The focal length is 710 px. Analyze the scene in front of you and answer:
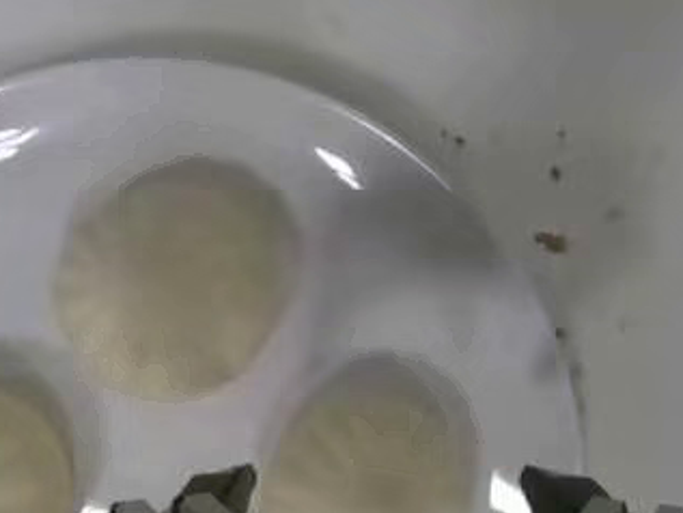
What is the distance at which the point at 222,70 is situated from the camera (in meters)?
0.26

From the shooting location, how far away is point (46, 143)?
25.6 cm

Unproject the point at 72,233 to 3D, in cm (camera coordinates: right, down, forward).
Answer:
(-9.9, -0.8, 26.2)

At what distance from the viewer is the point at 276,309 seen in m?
0.27

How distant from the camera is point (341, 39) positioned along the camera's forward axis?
29.3 centimetres

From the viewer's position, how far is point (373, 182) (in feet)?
0.86

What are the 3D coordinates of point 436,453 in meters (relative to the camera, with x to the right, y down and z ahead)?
(0.037, 0.077, 0.270)

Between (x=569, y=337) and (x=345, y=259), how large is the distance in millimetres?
102

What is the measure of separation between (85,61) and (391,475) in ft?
0.65

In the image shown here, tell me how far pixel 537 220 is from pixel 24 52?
8.38 inches

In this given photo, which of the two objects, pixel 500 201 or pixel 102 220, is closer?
pixel 102 220

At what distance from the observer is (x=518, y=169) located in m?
0.30

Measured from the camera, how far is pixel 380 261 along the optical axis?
267mm

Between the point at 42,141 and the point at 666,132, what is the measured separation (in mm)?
253

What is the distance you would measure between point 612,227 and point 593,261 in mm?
17

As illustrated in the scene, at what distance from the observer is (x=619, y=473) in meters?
0.29

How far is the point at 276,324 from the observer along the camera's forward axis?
271 millimetres

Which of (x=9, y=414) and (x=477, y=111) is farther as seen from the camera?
(x=477, y=111)

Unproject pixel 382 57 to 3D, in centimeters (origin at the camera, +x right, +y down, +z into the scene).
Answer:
(1.7, -8.1, 29.5)

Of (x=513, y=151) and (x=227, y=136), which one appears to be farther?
(x=513, y=151)

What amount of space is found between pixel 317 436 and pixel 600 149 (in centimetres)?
16.9
